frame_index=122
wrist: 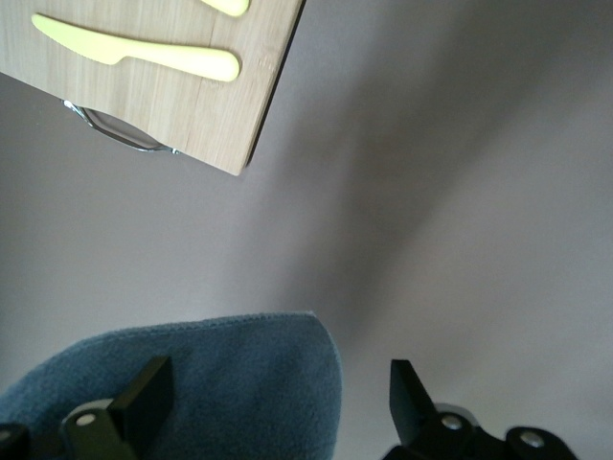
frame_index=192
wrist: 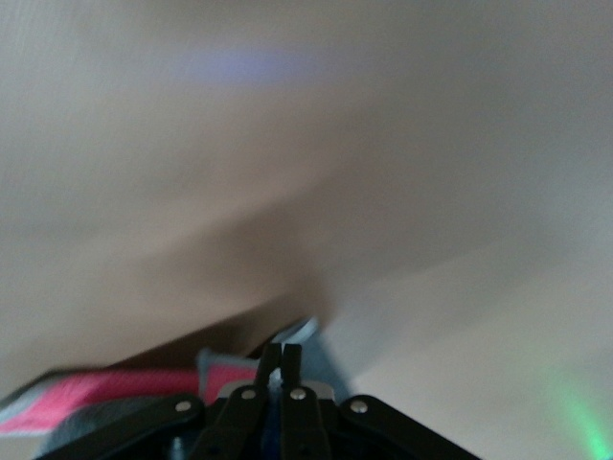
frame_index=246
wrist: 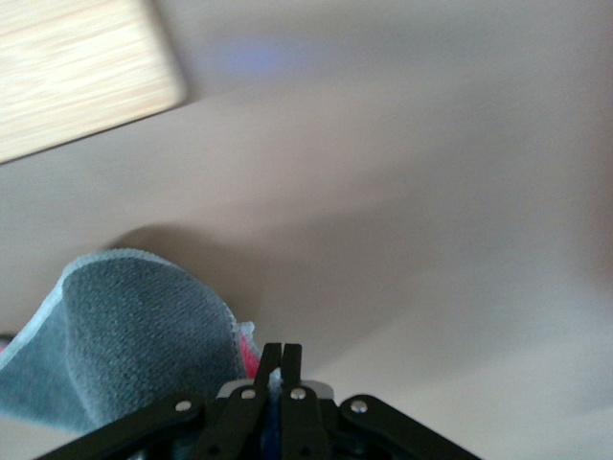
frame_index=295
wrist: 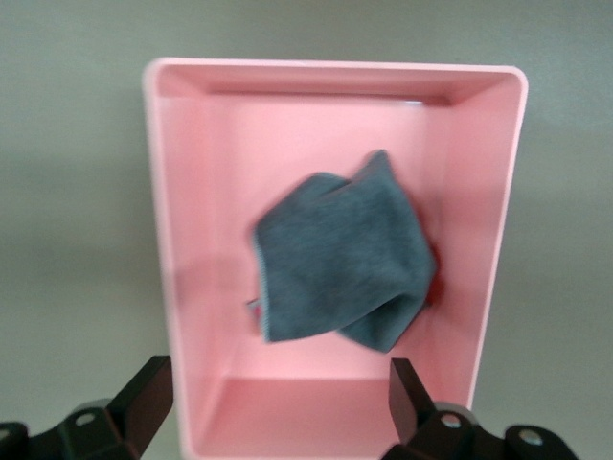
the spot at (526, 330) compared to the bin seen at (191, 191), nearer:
The bin seen at (191, 191).
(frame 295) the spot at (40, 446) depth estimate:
0.100 meters.
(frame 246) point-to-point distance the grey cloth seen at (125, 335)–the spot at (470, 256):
0.184 meters.
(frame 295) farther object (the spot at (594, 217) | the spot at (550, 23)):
The spot at (594, 217).
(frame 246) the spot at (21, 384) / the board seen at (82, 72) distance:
0.157 meters.
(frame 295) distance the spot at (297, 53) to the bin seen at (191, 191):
0.151 meters.
